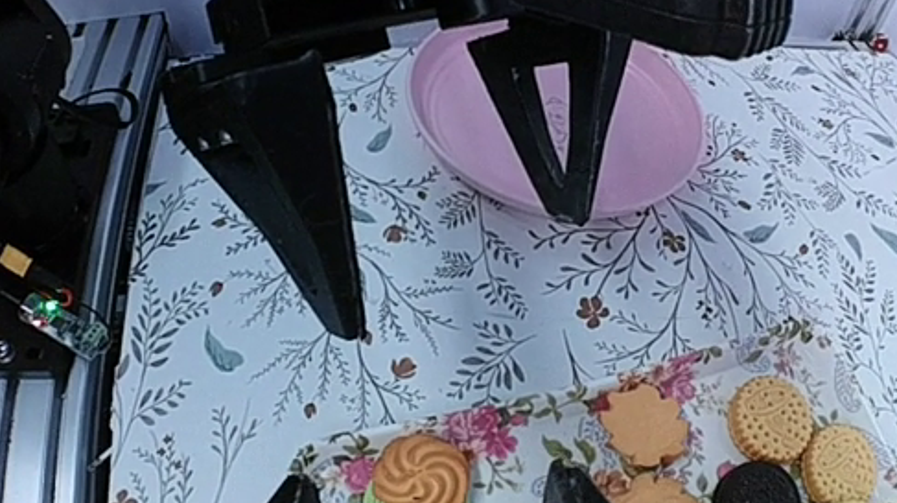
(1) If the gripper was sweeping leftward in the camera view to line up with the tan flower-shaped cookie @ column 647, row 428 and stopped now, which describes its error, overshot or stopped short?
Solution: overshot
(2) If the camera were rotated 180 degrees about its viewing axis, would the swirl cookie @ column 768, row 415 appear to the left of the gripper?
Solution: yes
